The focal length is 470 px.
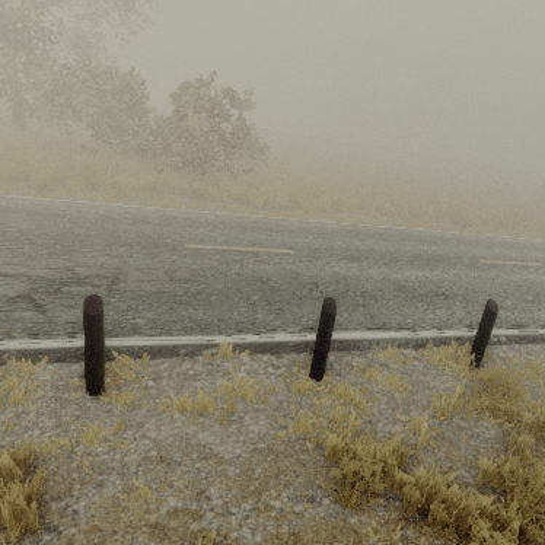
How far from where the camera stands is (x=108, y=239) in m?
9.10

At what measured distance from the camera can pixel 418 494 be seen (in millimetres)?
3757

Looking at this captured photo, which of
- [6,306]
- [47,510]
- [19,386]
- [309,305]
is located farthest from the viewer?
[309,305]

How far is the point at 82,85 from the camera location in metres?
18.1

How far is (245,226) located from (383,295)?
4525 millimetres

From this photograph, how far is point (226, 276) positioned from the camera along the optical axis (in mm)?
8171

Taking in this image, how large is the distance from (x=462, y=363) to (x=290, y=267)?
12.4 ft

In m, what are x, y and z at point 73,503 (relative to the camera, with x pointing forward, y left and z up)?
(3.65, 1.54, -1.82)

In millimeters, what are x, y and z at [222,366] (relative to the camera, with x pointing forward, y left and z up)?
(5808, 606, -1188)

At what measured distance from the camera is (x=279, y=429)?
478 centimetres

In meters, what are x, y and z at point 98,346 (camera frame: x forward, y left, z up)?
(4.81, 1.72, -0.76)

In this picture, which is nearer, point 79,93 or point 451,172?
point 79,93

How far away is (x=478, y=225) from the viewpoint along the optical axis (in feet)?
57.9

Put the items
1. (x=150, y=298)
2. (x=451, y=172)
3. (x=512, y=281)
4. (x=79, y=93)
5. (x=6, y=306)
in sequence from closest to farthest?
1. (x=6, y=306)
2. (x=150, y=298)
3. (x=512, y=281)
4. (x=79, y=93)
5. (x=451, y=172)

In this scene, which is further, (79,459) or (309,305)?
(309,305)

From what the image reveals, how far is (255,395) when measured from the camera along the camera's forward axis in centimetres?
532

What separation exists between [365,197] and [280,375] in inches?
571

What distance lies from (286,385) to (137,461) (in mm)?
2016

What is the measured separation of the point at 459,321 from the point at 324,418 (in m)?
3.97

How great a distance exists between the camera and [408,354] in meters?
6.71

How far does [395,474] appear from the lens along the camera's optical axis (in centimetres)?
400

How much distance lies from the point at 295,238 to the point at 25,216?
559 cm

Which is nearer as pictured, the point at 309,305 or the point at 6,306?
the point at 6,306
